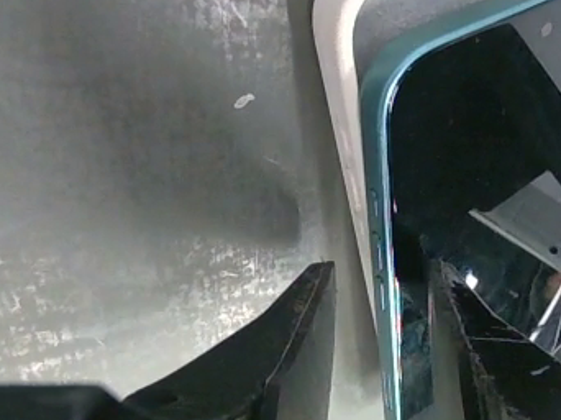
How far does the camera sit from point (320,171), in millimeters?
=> Approximately 142 millimeters
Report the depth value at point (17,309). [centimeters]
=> Approximately 12.8 centimeters
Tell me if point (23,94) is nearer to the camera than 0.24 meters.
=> Yes
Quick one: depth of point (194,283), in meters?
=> Approximately 0.145 meters
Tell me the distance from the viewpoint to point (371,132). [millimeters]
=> Approximately 120 millimeters
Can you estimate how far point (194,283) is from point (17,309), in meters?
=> Approximately 0.035 meters
